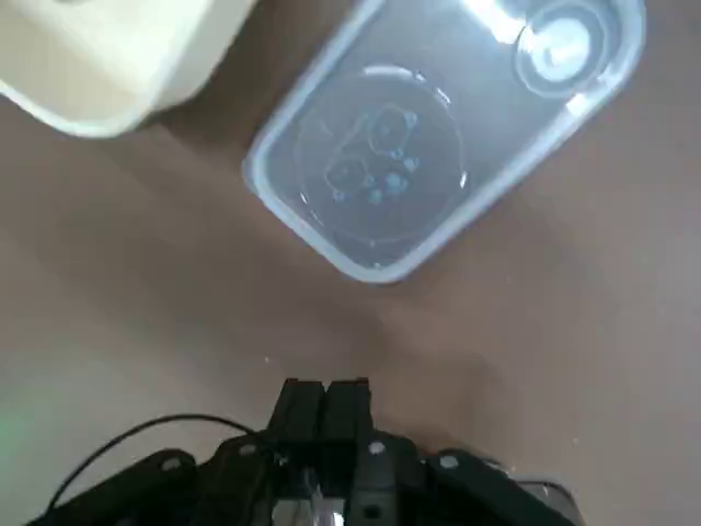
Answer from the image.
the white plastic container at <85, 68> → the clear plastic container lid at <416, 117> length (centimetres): 14.7
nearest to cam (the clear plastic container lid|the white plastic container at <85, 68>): white plastic container
